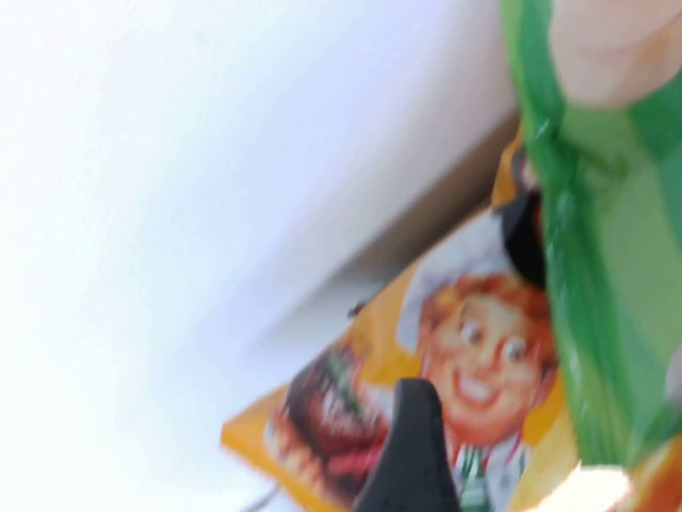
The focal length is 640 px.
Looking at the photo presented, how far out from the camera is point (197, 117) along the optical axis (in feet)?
0.601

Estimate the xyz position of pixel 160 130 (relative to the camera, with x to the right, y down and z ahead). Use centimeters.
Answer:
(-5.0, -3.8, 18.3)

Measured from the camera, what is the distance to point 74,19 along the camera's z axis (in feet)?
0.516

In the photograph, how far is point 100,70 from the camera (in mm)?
167

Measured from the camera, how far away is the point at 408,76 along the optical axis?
0.664 feet

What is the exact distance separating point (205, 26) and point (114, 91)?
0.097ft

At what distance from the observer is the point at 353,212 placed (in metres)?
0.231

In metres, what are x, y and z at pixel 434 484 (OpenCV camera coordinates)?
(0.012, 0.026, 0.078)

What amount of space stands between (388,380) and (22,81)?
0.405ft

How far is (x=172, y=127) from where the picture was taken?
0.599 feet

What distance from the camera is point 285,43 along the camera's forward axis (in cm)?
18.0

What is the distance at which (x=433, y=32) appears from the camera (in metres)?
0.196

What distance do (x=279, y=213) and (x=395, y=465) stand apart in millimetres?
145

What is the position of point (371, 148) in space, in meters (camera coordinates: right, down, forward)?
(0.012, -0.039, 0.215)

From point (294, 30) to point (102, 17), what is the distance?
0.050 metres

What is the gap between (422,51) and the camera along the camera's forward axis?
19.9 centimetres
